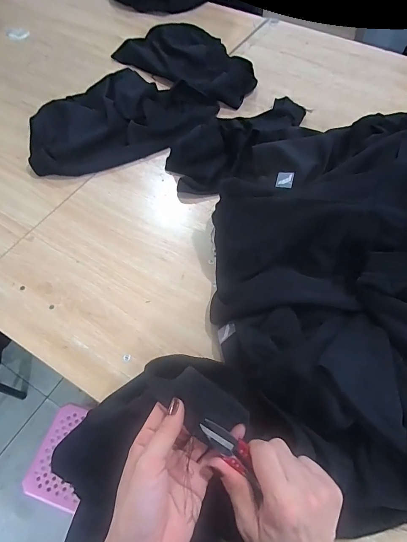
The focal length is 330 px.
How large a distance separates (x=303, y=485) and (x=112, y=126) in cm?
70.8

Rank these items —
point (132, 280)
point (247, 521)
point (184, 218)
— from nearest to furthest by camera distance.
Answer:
point (247, 521)
point (132, 280)
point (184, 218)

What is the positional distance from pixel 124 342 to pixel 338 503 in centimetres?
34.4

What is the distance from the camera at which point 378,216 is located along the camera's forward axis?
1.425 ft

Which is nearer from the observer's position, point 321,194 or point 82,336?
point 321,194

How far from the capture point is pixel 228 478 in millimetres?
273

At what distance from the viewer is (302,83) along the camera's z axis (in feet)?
2.82

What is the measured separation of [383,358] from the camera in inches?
15.86

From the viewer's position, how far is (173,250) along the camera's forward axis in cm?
61.0

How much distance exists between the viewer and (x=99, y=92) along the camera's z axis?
76.3 cm

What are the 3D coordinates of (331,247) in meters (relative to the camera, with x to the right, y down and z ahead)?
(0.177, -0.033, 0.464)

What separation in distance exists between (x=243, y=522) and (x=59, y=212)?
22.73 inches

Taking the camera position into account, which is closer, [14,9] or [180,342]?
[180,342]

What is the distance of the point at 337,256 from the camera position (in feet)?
1.53

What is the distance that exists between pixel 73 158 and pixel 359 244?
0.57 m

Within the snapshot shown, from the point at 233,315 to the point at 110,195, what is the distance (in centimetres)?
35.8

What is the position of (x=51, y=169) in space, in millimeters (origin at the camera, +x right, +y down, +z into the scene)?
(-310, -208, 683)

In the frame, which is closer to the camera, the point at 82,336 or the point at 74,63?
the point at 82,336

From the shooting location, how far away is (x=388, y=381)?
1.290 ft

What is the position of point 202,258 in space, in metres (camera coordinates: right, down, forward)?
(-0.003, -0.022, 0.597)

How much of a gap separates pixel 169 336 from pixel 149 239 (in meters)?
0.19

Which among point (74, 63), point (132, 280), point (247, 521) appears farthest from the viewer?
point (74, 63)

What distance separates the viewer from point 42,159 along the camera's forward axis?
686 millimetres
